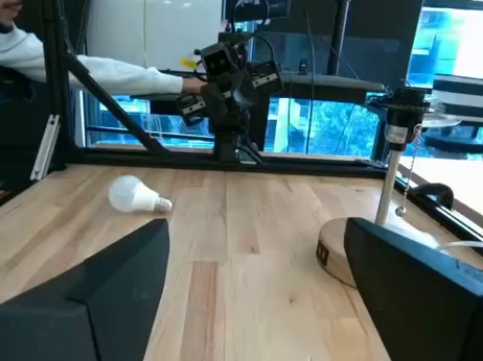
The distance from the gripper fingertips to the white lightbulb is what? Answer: Around 44 centimeters to the white lightbulb.
